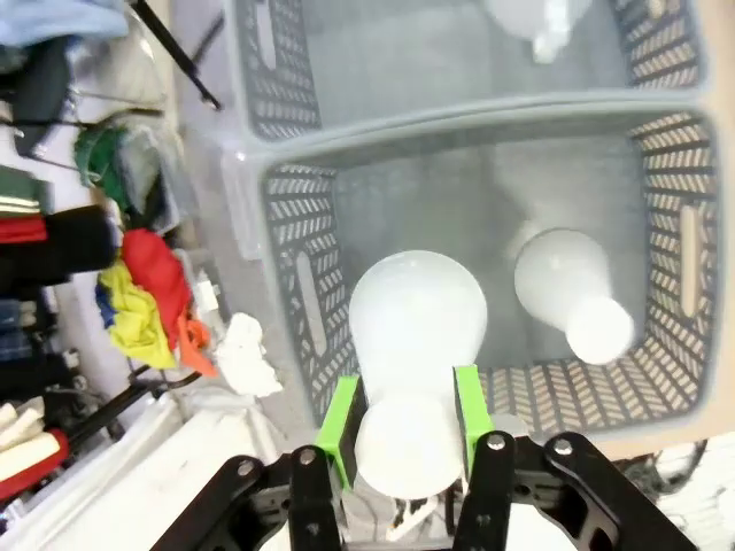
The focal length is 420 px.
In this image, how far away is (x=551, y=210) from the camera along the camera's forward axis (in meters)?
0.330

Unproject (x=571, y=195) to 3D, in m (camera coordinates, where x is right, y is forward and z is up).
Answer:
(0.171, 0.323, 0.074)

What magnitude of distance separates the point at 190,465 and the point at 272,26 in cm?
139.5

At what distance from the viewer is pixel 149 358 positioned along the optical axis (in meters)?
1.308

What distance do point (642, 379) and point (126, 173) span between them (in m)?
1.530

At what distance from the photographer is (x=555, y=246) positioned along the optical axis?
0.308 m

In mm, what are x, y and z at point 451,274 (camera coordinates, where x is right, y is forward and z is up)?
(44, 221, 4)

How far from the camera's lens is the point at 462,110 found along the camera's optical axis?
21.6cm

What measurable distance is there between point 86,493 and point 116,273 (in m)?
0.789

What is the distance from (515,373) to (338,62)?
1.064 feet

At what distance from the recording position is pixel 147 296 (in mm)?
1263

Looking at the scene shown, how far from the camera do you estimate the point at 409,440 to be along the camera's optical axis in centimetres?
12.2

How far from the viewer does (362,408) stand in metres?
0.145

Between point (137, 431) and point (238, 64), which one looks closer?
point (238, 64)

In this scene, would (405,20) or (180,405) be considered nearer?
(405,20)

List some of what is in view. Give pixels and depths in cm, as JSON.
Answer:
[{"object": "translucent white conical flask", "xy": [417, 323], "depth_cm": 18.6}]

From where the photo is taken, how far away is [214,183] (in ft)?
4.475

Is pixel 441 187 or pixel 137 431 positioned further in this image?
pixel 137 431
